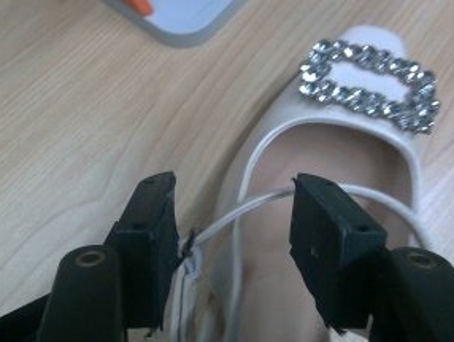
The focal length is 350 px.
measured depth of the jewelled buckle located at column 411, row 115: 13.8 cm
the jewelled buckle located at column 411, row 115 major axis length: 5.8 cm
